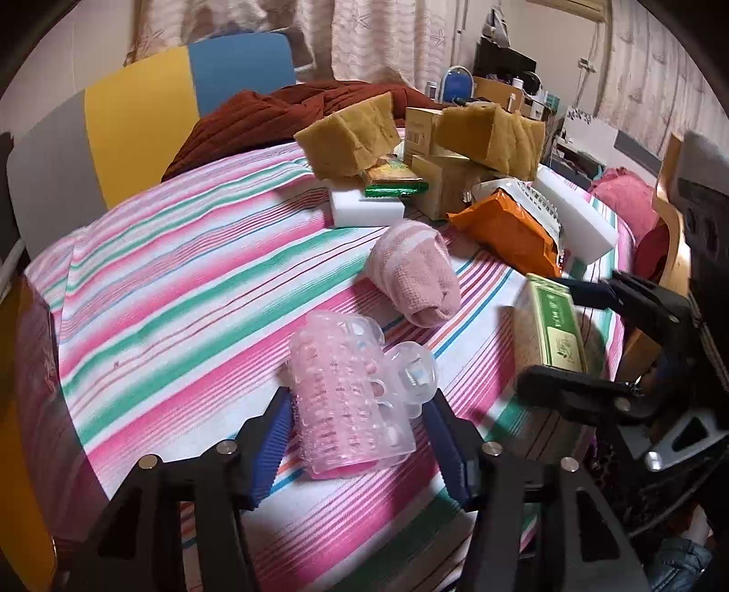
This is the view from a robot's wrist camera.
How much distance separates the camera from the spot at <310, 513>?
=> 9.0 centimeters.
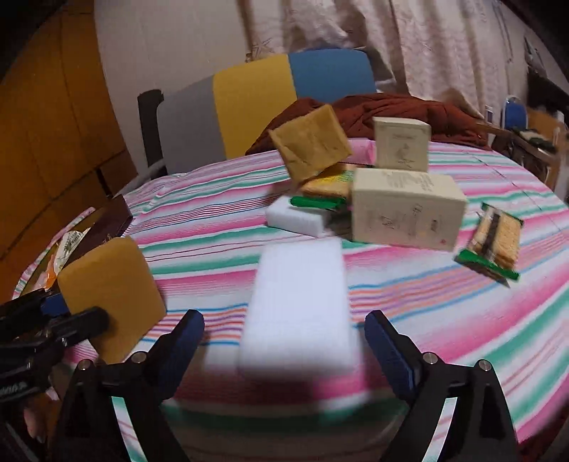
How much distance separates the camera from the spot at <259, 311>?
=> 11.8 centimeters.
